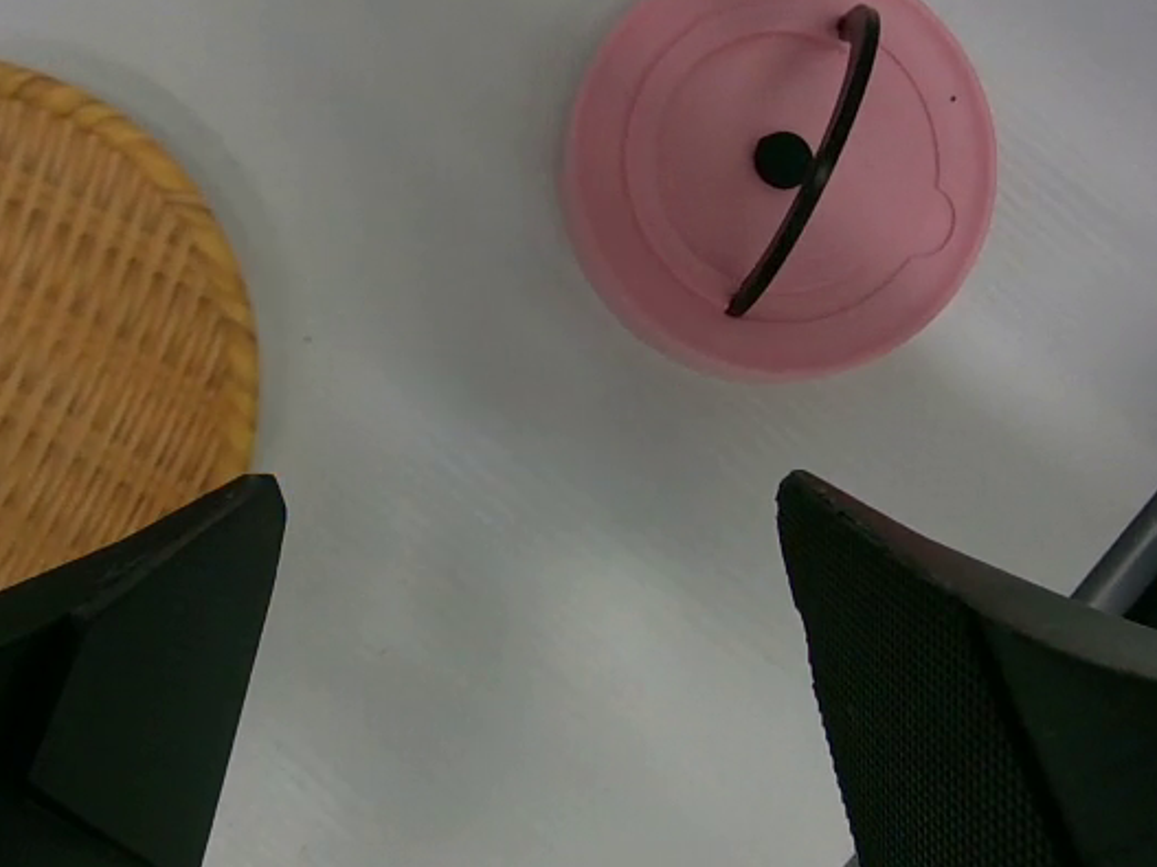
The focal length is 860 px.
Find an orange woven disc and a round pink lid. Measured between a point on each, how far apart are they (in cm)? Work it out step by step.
Orange woven disc: pixel (29, 341), depth ≈ 23.9 cm
Round pink lid: pixel (747, 49), depth ≈ 23.8 cm
Gap across the image ≈ 21.7 cm
Depth gap = 23.9 - 23.8 = 0.1 cm
Straight-line distance = √(gap across the image² + depth gap²) = √(21.7² + 0.1²) = 21.7 cm
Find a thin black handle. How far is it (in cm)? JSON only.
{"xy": [859, 27], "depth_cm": 21.4}
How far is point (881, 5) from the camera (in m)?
0.24
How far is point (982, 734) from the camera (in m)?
0.08
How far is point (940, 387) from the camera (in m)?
0.26
